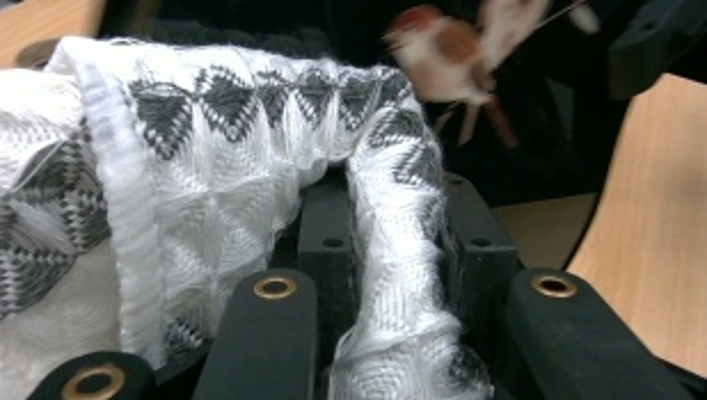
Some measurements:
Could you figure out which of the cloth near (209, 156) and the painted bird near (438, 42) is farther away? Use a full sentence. As for the cloth near (209, 156) and the painted bird near (438, 42), the farther away is the painted bird.
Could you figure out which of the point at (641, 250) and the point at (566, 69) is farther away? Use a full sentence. As for the point at (641, 250) and the point at (566, 69), the farther away is the point at (641, 250).
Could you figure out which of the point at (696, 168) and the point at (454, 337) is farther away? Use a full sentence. As for the point at (696, 168) and the point at (454, 337), the farther away is the point at (696, 168).
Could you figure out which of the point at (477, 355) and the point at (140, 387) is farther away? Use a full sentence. As for the point at (477, 355) and the point at (140, 387), the farther away is the point at (477, 355).
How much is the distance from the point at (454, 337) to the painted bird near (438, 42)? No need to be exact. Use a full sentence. The actual distance between the point at (454, 337) and the painted bird near (438, 42) is close to 3 in.
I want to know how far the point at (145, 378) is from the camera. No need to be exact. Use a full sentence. From the lens, the point at (145, 378) is about 2 in away.
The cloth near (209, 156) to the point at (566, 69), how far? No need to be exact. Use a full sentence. A straight line from the cloth near (209, 156) to the point at (566, 69) would be 4 in long.
